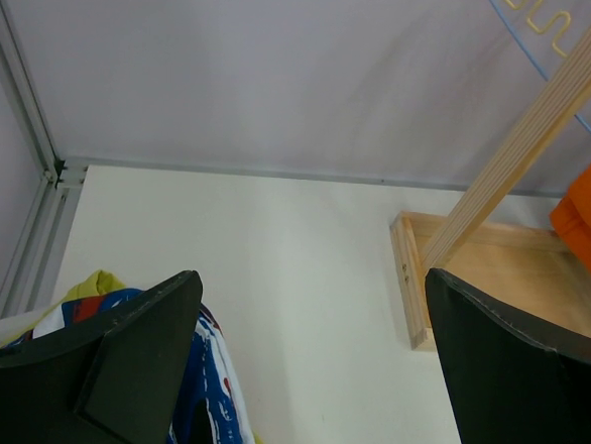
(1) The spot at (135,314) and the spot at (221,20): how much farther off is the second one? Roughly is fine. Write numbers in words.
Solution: Four hundred forty-three millimetres
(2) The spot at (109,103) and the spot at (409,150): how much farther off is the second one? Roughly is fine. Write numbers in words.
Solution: One hundred fifty-two millimetres
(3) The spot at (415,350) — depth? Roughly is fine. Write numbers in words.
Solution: Five hundred eighty-three millimetres
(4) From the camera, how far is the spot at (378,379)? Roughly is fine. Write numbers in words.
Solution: Five hundred forty-four millimetres
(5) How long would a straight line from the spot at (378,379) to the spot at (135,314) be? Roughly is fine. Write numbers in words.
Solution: Five hundred twelve millimetres
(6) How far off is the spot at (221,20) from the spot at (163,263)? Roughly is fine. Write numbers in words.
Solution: Three hundred fifty-four millimetres
